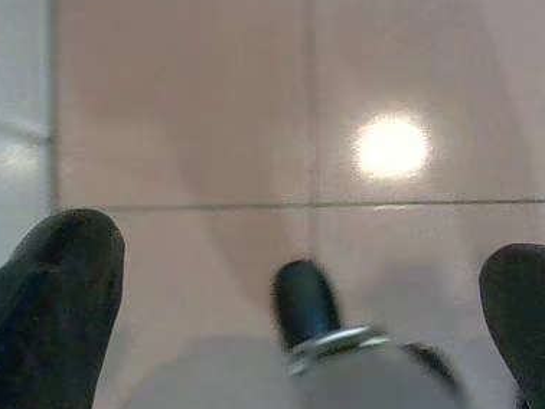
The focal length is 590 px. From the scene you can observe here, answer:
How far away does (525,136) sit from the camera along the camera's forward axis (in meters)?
0.66

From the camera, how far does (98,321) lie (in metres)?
0.09

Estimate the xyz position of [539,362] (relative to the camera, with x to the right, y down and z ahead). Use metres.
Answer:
(0.040, 0.024, 0.087)

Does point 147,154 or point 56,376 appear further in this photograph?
point 147,154

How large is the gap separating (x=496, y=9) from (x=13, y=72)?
0.52 meters

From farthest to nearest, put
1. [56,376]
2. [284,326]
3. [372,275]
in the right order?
[372,275]
[284,326]
[56,376]

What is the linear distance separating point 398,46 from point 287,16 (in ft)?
0.42

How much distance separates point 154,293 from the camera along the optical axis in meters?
0.66

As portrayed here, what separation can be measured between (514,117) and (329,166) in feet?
0.70

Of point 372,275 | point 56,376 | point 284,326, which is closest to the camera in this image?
point 56,376

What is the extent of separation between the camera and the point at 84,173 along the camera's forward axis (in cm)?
66.0

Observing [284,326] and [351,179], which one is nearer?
[284,326]

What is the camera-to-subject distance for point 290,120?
0.66 meters

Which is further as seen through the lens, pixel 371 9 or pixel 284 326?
pixel 371 9

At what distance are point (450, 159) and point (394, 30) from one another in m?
0.16

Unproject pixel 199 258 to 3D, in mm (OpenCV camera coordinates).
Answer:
(-81, 60, 656)

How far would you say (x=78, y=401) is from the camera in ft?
0.27

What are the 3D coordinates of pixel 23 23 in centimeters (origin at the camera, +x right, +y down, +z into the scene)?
(-25.2, -18.3, 59.9)

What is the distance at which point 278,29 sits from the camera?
2.180 feet

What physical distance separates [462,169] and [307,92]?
0.19 metres

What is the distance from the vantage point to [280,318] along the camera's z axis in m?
0.54

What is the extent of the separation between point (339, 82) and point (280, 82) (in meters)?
0.07

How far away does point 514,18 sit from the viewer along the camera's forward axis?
663 mm
